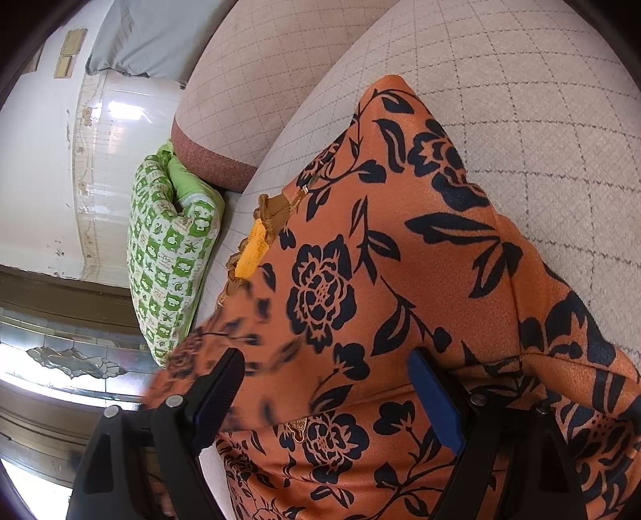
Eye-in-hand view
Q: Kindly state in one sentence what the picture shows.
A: The picture shows a gripper at an orange fabric item with black flowers, resting on light quilted upholstery with cushions nearby.
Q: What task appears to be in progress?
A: A gripper appears to be handling a patterned fabric item, possibly a zippered bag or cushion cover.
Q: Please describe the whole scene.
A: Two dark gripper fingers are positioned over an orange fabric item with a black floral pattern, which lies on pale quilted upholstery. Something yellow shows near its brown trim. A green-and-white patterned cushion, a grey-blue pillow and a white wall are visible in the background.
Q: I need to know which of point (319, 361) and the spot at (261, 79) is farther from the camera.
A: The spot at (261, 79)
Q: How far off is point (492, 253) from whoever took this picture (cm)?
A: 7.3 cm
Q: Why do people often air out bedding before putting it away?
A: Airing it out allows moisture to evaporate and helps to prevent musty odours.
